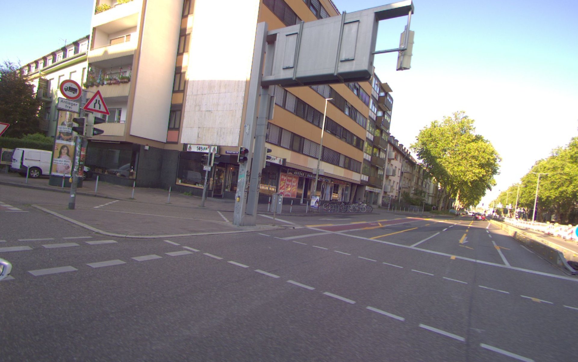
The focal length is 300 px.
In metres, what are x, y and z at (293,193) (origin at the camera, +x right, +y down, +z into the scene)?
(0.27, 0.37, 26.90)

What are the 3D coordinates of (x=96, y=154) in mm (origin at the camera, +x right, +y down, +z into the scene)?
(-16547, -2871, 25373)

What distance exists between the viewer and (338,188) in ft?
117

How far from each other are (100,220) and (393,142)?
56602mm

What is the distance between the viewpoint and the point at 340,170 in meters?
33.4

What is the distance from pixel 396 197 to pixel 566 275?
5342 centimetres

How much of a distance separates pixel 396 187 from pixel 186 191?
46971 millimetres

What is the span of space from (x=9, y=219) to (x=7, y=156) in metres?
17.9

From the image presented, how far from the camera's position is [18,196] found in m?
11.9

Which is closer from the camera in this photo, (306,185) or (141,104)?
(141,104)

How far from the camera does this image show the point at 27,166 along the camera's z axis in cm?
1889

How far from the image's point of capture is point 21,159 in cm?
1869

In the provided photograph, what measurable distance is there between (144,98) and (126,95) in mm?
1185

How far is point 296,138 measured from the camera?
2489 cm

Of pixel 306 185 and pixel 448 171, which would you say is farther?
pixel 448 171

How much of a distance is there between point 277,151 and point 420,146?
52550 millimetres

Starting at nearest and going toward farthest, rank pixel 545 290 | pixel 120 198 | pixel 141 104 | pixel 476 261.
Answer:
pixel 545 290 < pixel 476 261 < pixel 120 198 < pixel 141 104

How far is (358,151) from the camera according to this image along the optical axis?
37565mm

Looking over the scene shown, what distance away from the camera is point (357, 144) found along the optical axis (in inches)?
1557

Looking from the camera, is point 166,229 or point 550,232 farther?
point 550,232

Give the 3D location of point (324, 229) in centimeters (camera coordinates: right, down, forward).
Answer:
(158, 179, 1362)

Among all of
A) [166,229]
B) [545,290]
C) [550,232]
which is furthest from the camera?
[550,232]

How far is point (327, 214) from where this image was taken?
24372mm
